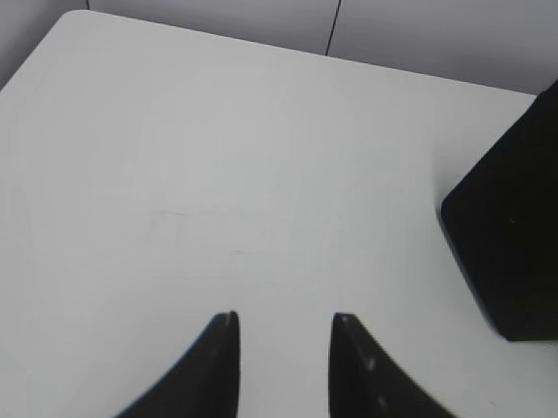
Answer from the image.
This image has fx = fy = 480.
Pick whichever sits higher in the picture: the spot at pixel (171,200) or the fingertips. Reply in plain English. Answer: The spot at pixel (171,200) is higher in the picture.
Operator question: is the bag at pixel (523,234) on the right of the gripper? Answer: yes
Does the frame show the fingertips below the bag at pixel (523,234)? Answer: Yes.
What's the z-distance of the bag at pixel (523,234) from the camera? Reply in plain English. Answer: Approximately 361 mm.
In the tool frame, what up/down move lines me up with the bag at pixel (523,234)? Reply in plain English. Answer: It's 64 mm down in the gripper's frame.
